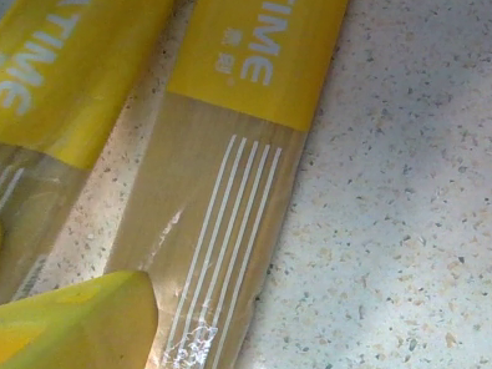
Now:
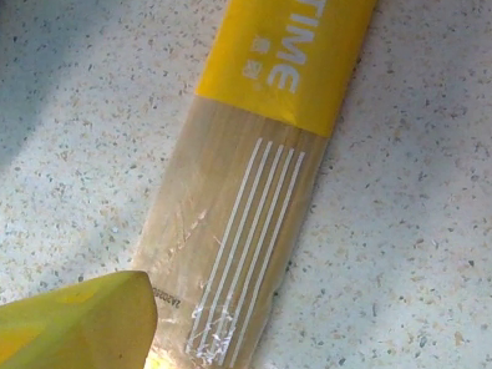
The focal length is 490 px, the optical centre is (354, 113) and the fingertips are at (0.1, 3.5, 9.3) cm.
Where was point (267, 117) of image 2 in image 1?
[241, 112]
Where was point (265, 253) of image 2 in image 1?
[243, 256]
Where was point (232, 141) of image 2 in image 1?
[205, 139]
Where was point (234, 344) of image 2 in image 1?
[214, 354]
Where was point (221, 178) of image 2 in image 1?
[194, 178]
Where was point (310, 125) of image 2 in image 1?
[287, 119]
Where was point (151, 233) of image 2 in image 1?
[124, 239]
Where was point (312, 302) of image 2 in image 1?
[295, 306]
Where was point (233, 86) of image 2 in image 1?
[206, 81]
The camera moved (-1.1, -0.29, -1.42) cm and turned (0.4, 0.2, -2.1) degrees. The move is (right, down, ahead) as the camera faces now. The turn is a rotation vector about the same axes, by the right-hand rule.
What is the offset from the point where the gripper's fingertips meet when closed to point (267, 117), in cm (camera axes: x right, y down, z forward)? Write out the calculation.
In image 1: (241, 112)
Lens distortion: small
Without the rotation = (241, 112) rotated by (-0.4, -0.2, 2.1) degrees = (239, 111)
Shift in x = 239 - 267 = -28 px
Pixels from centre = 239 - 354 = -115 px
Depth = (focal length * move right - pixels from centre * move ahead) / shift = (490 * (-1.1) - (-115) * (-1.42)) / (-28) = (-539 - 163.3) / (-28) = -702.3 / (-28) = 25.1 cm
Right of the camera = (x - centre x) * depth / focal length = (267 - 354) * 25.1 / 490 = -4.5 cm
Down from the camera = (y - centre y) * depth / focal length = (117 - 113) * 25.1 / 490 = 0.2 cm
Offset = (right, down, depth) - fingertips = (-4.5, 0.2, 25.1) - (0.1, 3.5, 9.3) = (-4.6, -3.3, 15.8) cm
If I closed now, would that point be between the fingertips? no
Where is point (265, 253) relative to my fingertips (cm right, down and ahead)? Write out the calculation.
In image 1: (243, 256)
Lens distortion: small
Without the rotation = (243, 256) rotated by (-0.4, -0.2, 2.1) degrees = (236, 256)
Shift in x = 236 - 265 = -29 px
Pixels from centre = 236 - 354 = -118 px
Depth = (focal length * move right - pixels from centre * move ahead) / shift = (490 * (-1.1) - (-118) * (-1.42)) / (-29) = (-539 - 167.56) / (-29) = -706.56 / (-29) = 24.4 cm
Right of the camera = (x - centre x) * depth / focal length = (265 - 354) * 24.4 / 490 = -4.4 cm
Down from the camera = (y - centre y) * depth / focal length = (253 - 113) * 24.4 / 490 = 7.0 cm
Offset = (right, down, depth) - fingertips = (-4.4, 7.0, 24.4) - (0.1, 3.5, 9.3) = (-4.5, 3.5, 15.1) cm
If I closed now, would that point be between the fingertips? no
